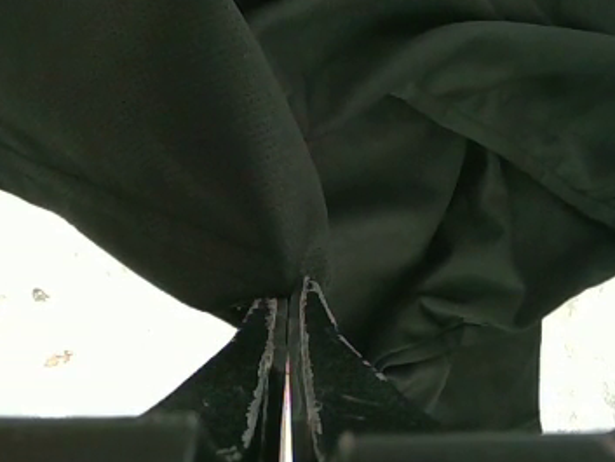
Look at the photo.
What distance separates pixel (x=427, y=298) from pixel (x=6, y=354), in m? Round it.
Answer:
Roughly 0.18 m
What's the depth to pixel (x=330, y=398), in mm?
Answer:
Roughly 87 mm
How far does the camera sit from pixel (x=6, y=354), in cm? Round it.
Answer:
Roughly 23 cm
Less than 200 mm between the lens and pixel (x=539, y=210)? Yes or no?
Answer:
No
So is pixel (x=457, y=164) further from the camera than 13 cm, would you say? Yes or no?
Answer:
Yes
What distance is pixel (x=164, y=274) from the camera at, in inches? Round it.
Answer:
Roughly 7 in
